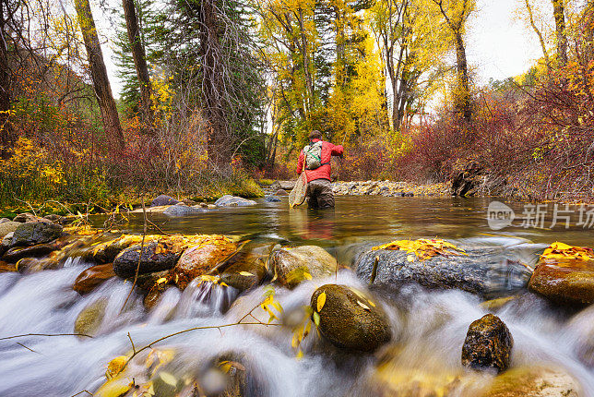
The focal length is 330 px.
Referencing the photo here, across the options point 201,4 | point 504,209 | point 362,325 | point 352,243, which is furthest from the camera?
point 201,4

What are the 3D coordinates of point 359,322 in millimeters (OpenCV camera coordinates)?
(417, 822, 2129)

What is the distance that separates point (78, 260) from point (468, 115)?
14504 millimetres

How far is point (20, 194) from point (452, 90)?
14.9 meters

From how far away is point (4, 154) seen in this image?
25.0ft

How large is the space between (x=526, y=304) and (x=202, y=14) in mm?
11484

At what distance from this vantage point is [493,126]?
11011mm

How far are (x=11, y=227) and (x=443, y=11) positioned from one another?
1696cm

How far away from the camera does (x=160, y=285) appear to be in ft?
10.8

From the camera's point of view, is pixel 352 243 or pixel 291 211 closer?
pixel 352 243

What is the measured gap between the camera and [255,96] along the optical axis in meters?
10.6

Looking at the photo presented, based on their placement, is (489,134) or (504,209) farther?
(489,134)

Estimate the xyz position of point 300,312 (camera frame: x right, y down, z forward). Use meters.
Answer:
(0.03, 0.89, 2.54)

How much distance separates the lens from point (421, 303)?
8.38 ft

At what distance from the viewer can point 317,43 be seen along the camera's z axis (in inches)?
938

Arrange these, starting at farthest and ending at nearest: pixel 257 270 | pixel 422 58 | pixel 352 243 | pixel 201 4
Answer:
pixel 422 58 → pixel 201 4 → pixel 352 243 → pixel 257 270

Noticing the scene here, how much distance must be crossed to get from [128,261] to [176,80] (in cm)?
970

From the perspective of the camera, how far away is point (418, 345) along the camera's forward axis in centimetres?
216

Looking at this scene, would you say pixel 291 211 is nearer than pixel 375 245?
No

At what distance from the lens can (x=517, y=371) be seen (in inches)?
64.7

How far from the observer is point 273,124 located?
27.4m

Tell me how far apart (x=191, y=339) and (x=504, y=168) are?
10457 mm

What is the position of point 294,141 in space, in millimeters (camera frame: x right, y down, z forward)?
(-79, -4542, 27177)
